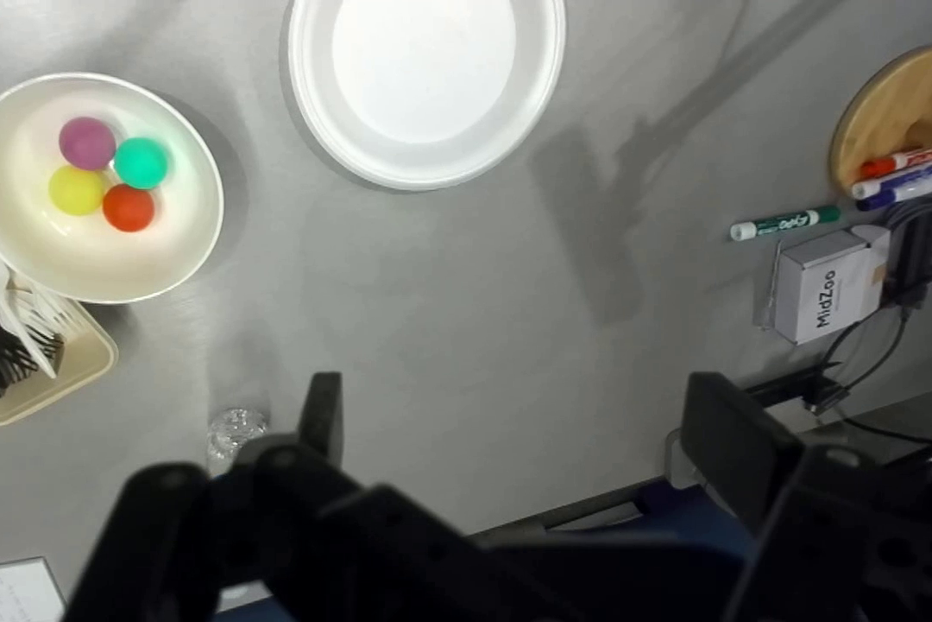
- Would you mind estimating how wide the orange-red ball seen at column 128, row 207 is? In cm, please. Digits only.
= 4.0
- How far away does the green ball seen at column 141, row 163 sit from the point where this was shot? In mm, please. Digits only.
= 480
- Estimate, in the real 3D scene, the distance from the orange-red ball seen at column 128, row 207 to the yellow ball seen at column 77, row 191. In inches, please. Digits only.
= 1.5
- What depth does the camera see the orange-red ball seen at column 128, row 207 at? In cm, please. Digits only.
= 49.7
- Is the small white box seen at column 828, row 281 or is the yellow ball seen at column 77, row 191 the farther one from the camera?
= small white box
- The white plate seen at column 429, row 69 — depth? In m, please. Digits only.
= 0.526
